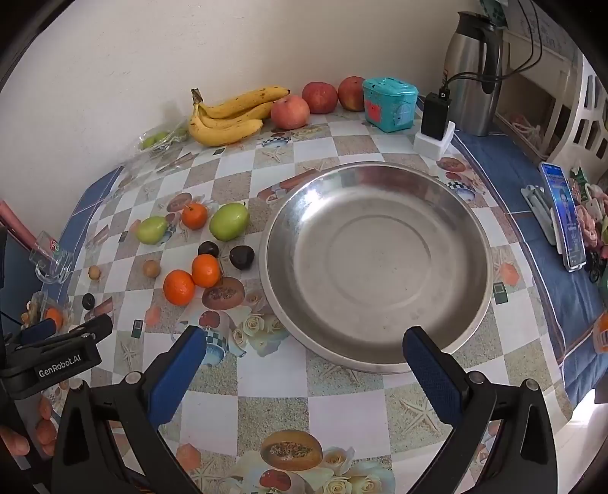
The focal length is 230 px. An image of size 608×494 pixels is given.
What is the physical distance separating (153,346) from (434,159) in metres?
0.469

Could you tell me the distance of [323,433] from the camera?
158 millimetres

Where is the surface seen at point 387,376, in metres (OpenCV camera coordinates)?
(0.073, 0.100, 0.176)

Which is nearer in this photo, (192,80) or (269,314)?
(269,314)

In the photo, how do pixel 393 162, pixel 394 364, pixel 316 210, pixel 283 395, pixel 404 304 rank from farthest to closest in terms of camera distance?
pixel 393 162 → pixel 316 210 → pixel 404 304 → pixel 283 395 → pixel 394 364

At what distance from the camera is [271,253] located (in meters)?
0.225

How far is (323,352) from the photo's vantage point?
0.166 meters

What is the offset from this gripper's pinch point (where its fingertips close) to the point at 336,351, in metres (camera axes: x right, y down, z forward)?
(0.025, 0.033, 0.039)

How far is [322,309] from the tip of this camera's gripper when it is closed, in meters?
0.090

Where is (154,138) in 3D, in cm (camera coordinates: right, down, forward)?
(-39.2, -32.2, 46.0)

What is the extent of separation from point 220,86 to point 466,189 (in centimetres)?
54.5

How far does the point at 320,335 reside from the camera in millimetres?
190

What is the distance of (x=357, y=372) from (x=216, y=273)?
0.171 m

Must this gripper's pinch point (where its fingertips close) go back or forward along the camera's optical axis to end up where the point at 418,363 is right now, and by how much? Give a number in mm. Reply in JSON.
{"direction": "back", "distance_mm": 47}

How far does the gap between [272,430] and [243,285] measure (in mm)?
151

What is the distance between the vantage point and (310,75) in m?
0.405

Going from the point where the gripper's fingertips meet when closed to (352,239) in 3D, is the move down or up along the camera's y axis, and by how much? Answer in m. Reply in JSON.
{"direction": "up", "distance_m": 0.060}

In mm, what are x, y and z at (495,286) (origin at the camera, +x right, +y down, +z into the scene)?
(211, 28, 190)

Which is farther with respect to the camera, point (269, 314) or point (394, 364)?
point (269, 314)

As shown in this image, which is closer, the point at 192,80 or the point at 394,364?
the point at 394,364

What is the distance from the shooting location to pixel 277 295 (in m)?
0.199

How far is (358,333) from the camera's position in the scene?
0.657 ft

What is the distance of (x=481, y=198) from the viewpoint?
24.9 centimetres

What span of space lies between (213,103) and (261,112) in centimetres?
16.6

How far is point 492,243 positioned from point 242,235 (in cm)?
31.3

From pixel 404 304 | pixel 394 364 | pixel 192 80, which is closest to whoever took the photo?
pixel 394 364

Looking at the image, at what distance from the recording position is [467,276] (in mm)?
195
